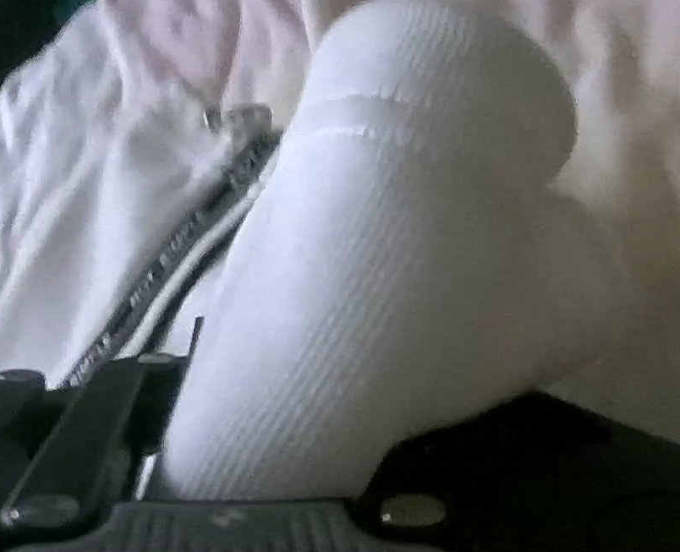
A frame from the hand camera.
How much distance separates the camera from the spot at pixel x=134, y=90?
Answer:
It's roughly 37.5 centimetres from the lens.
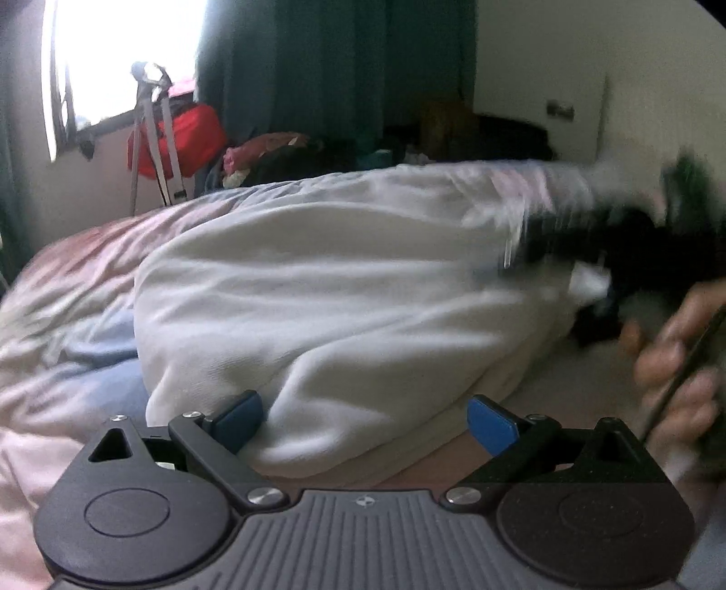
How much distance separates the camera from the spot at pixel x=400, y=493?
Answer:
It's roughly 6.1 centimetres from the lens.
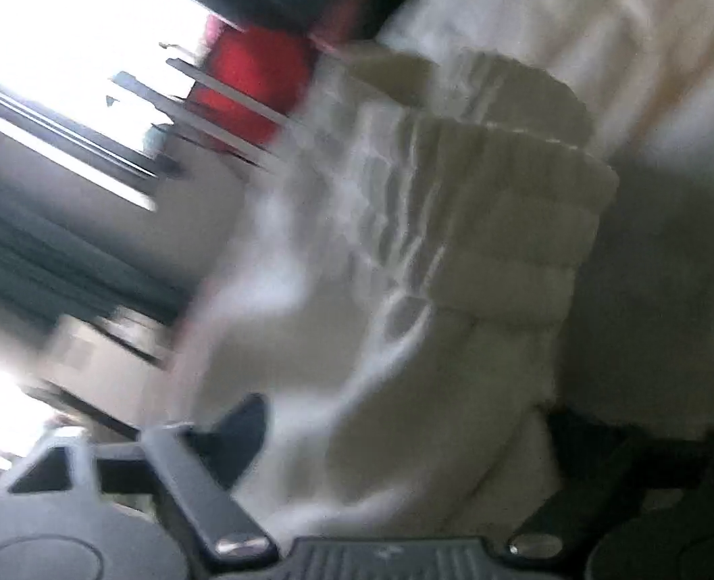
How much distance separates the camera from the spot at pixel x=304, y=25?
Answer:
It's roughly 140.6 centimetres from the lens.
